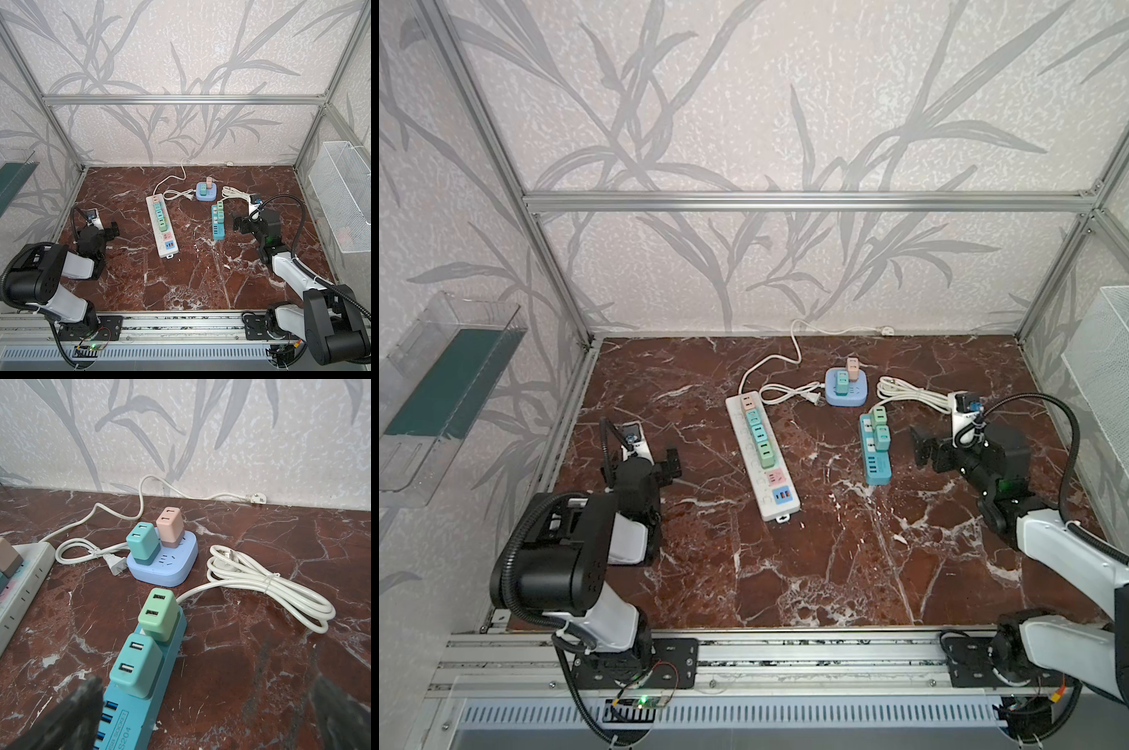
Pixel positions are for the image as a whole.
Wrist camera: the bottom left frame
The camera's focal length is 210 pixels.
> If the gripper were to line up with the blue strip located at [124, 726], would it shift left or right? Reply in plain English.
Left, as far as I can tell.
> What is the lateral distance, with direction, from the gripper tips to the teal plug located at [136, 665] (meters)? Reply in plain English.
0.056 metres left to line up with the teal plug located at [136, 665].
> Which direction, up or down in its own view, must the hand go to point right at the blue strip located at [124, 726]? Reply in plain English.
I'd say down.
> Gripper tips nearest to the green plug located at [159, 617] or the loose two-pin plug located at [115, 566]? Reply in plain English.
It's the green plug.
> The teal plug located at [136, 665]: still ahead of the fingertips after they advance 0.1 metres in the direction they face?
No.
> How far away along the pointing direction is the blue strip located at [124, 726] from the gripper fingertips (meters)? Reply in plain English.
Approx. 0.046 metres.
